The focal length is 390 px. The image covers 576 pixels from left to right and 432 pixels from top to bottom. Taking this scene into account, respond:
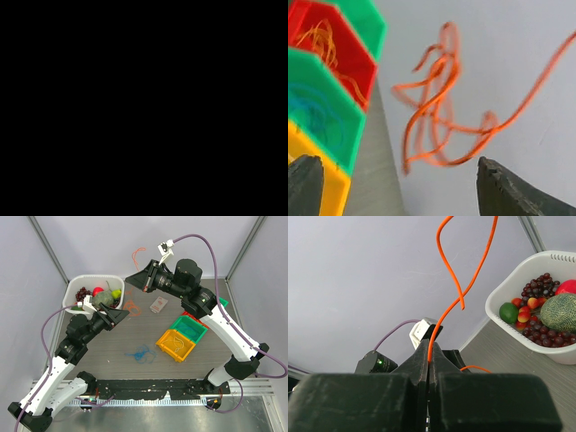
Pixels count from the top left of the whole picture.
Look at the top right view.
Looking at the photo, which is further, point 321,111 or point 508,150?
point 508,150

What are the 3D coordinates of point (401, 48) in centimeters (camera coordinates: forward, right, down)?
(91.4, -7.3, -13.9)

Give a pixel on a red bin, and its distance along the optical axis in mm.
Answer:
[293, 23], 574 mm

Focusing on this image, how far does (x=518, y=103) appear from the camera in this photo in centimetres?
82.6

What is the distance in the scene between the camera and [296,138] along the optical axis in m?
0.47

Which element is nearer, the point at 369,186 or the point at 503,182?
the point at 503,182

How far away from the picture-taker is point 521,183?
116 millimetres

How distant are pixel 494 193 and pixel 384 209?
27.14 inches

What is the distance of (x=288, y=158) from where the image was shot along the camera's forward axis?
501mm

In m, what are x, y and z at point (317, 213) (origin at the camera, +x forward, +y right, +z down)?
(0.138, -0.042, 0.038)

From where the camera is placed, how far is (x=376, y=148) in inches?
31.61

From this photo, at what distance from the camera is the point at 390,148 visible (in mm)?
859

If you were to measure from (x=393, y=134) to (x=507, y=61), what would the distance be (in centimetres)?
30.3

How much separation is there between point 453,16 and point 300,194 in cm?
79.3

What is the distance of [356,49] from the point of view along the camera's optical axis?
0.67 meters

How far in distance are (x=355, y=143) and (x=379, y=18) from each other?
0.29m

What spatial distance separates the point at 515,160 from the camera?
0.83m
